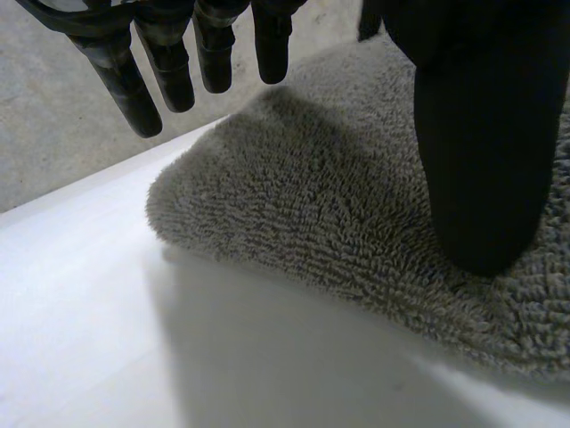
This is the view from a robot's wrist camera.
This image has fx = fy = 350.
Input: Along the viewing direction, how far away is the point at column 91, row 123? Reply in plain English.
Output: 56.8 centimeters or so.
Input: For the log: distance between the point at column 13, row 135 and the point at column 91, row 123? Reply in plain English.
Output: Close to 10.7 centimeters.
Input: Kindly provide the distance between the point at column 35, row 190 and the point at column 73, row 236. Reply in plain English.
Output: Around 28.3 centimeters, point to point.
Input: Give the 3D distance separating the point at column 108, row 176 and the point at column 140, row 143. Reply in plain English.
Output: approx 10.7 centimeters
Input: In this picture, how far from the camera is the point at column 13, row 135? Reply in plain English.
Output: Depth: 52.3 centimeters.
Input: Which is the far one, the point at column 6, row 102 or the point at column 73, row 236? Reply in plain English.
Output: The point at column 6, row 102 is the more distant one.
